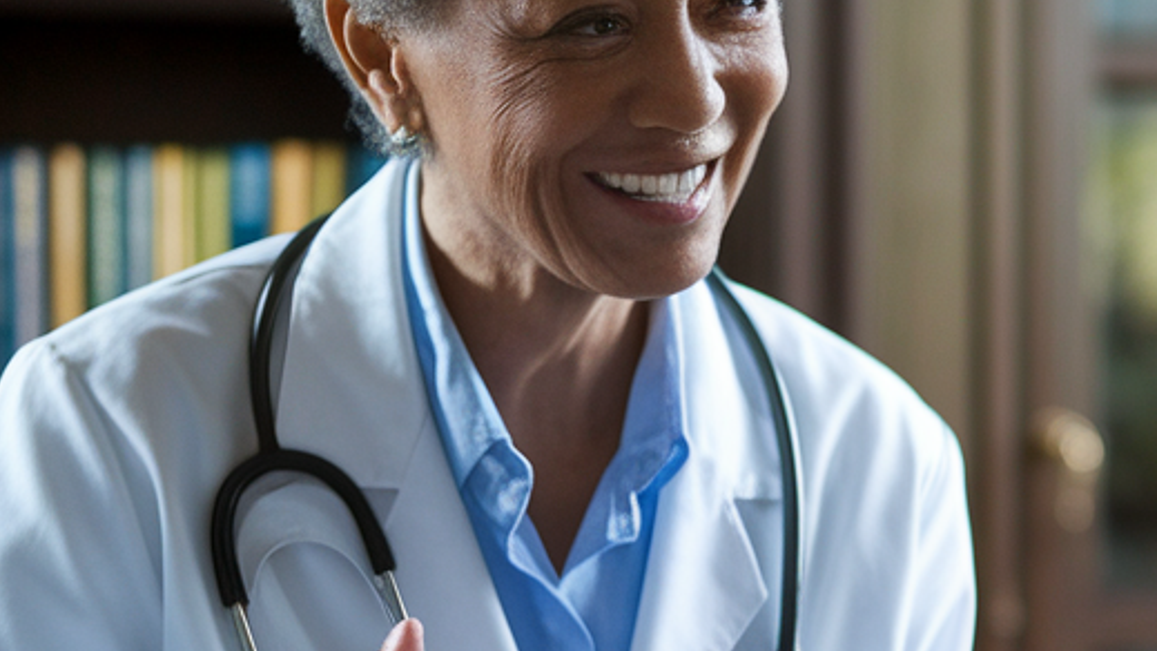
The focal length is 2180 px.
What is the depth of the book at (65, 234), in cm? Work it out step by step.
Edge pixels: (68, 143), (67, 321)
Actual span ≈ 18.9 cm
Span in the image = √((68 − 67)² + (321 − 143)²) = 178 px
Depth = focal length × actual span ÷ span in the image = 2180 × 18.9 ÷ 178 = 231.5 cm
